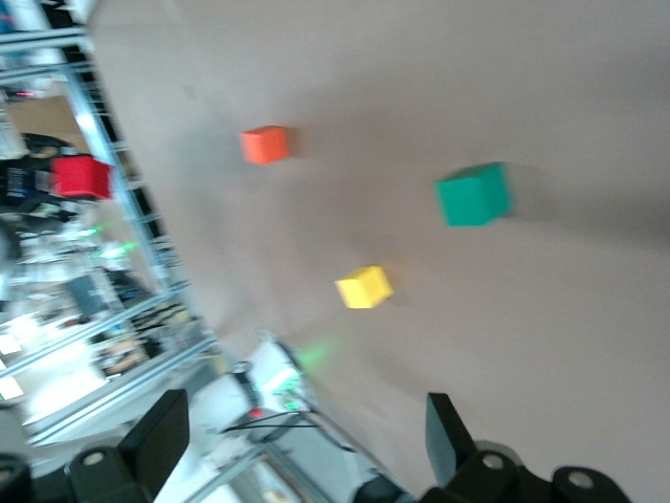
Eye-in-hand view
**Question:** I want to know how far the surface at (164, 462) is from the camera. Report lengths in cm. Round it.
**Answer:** 13 centimeters

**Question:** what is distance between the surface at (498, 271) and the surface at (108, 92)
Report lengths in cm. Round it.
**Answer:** 139 centimeters

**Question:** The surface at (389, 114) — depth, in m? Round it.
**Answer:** 0.48 meters

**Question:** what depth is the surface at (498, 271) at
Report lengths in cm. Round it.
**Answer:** 46 centimeters

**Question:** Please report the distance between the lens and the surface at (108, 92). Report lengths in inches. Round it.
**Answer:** 52 inches

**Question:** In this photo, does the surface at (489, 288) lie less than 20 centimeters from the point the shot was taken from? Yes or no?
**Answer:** no

